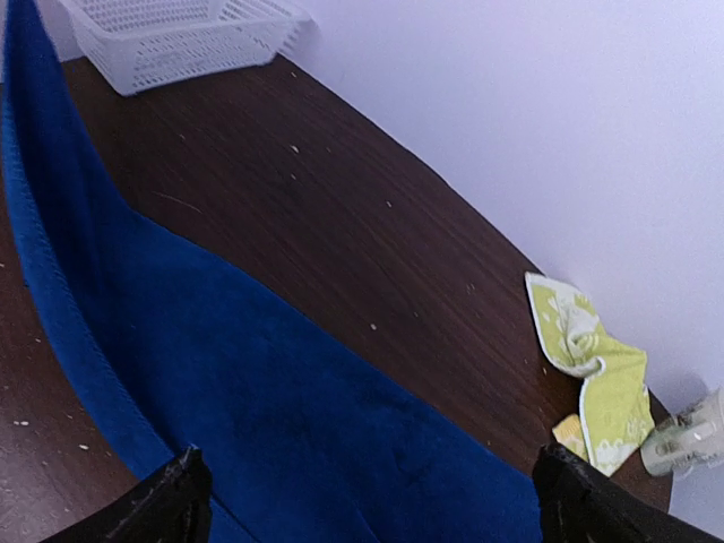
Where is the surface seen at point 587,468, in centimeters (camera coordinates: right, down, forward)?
(5.2, 4.7, 7.1)

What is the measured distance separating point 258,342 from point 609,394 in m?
0.393

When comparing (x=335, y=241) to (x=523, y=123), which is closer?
(x=335, y=241)

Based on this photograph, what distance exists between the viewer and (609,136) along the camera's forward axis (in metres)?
0.393

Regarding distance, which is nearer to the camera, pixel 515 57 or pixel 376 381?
pixel 376 381

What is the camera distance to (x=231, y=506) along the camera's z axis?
0.217 metres

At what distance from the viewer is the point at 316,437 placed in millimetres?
271

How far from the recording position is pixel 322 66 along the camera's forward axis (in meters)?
0.586

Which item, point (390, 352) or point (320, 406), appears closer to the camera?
point (320, 406)

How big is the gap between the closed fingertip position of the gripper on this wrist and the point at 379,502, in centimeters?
20.7

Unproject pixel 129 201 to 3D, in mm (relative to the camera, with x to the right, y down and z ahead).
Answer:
(-231, -65, 320)

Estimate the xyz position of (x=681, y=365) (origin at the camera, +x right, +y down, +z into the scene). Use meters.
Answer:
(0.486, 0.150, 0.442)

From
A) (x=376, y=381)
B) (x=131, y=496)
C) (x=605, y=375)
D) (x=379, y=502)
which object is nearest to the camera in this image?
(x=131, y=496)

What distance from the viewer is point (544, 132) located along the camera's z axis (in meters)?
0.442

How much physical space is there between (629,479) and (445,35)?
0.645 m

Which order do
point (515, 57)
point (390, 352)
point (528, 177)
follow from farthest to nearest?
1. point (528, 177)
2. point (515, 57)
3. point (390, 352)

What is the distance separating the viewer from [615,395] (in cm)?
37.6

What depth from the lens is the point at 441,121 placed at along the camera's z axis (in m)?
0.520

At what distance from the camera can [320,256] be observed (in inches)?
14.95

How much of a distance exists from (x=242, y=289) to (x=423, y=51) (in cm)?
41.0

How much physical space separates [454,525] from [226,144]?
18.15 inches

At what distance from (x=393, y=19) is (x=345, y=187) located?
274 mm

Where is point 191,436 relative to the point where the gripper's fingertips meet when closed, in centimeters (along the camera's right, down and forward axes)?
(-12.6, 6.4, 14.3)

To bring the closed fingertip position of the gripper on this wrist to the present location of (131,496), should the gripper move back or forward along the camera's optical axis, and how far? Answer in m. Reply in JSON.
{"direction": "back", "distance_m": 0.030}

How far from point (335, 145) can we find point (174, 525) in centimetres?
48.7

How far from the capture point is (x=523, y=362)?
409mm

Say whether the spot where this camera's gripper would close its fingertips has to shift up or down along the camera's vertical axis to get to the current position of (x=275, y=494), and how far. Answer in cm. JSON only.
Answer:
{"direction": "down", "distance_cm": 10.5}
